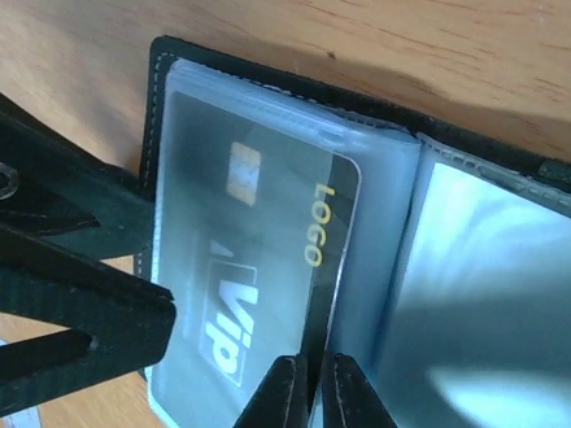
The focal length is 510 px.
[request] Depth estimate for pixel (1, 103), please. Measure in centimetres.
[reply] 11.7 centimeters from the camera.
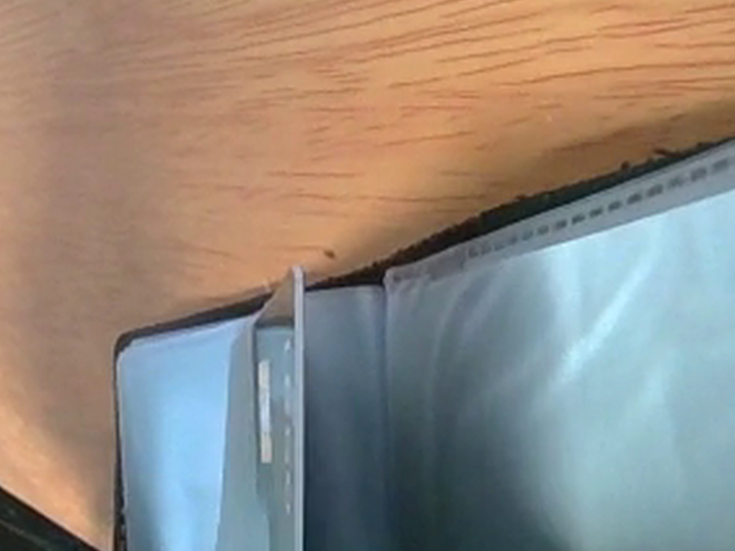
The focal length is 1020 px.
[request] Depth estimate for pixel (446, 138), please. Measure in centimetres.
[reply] 11.6 centimeters from the camera.
